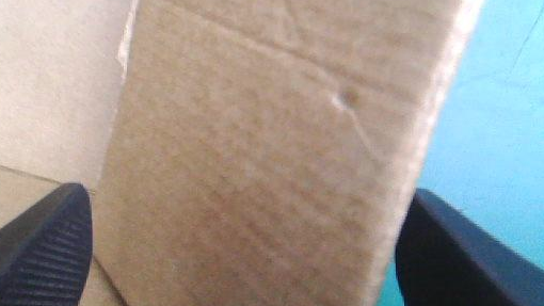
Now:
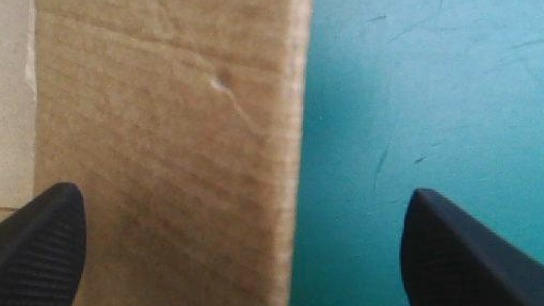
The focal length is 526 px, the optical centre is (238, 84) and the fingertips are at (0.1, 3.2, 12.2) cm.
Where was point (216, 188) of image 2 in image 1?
[317, 202]
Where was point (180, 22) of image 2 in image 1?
[309, 34]
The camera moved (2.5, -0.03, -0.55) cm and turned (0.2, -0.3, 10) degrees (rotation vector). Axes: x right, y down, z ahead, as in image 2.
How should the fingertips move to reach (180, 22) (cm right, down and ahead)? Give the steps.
Match in image 1: (309, 34)
Lens distortion: small
Corrected for the turn = (309, 34) rotated by (-0.2, 0.3, -10) degrees = (302, 24)
Disparity in x = 302 - 180 = 122 px
Pixels from centre = 302 - 238 = 64 px
Depth = (focal length * move right - pixels from centre * move ahead) / disparity = (526 * 2.5 - 64 * (-0.55)) / 122 = (1315 - (-35.2)) / 122 = 1350.2 / 122 = 11.1 cm
Right of the camera = (x - centre x) * depth / focal length = (180 - 238) * 11.1 / 526 = -1.2 cm
Down from the camera = (y - centre y) * depth / focal length = (22 - 84) * 11.1 / 526 = -1.3 cm
From the fingertips = (right, down, depth) - fingertips = (-1.2, -1.3, 11.1) - (0.1, 3.2, 12.2) = (-1.3, -4.5, -1.1) cm
Between the fingers? no
